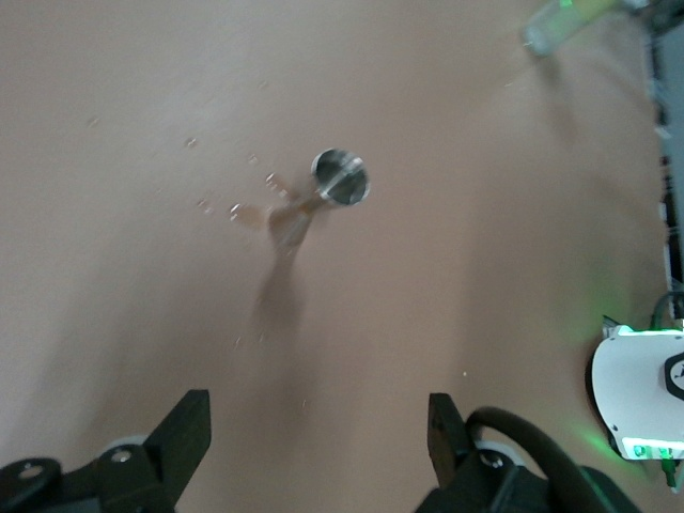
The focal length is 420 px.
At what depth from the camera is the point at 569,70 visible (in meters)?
0.795

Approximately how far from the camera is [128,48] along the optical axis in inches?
15.11

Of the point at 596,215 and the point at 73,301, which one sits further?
the point at 596,215

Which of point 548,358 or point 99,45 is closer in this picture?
point 99,45

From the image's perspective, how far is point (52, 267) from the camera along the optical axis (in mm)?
311

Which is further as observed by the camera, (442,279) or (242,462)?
(442,279)

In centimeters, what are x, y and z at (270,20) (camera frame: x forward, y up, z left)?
(47.3, 27.7, 8.6)

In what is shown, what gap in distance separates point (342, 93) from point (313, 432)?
0.379 meters

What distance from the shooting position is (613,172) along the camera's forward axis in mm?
773

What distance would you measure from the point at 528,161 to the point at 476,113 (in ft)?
0.386

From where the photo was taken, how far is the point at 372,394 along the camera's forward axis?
1.356ft

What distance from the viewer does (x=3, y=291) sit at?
293 millimetres

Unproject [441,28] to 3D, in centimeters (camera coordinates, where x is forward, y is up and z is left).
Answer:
(63.1, 35.7, -14.8)

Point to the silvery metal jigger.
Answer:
(339,176)

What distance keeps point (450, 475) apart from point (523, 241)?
53.1 cm

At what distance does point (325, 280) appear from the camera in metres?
0.421

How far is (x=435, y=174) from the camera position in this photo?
1.769ft

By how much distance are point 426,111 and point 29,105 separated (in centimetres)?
44.0
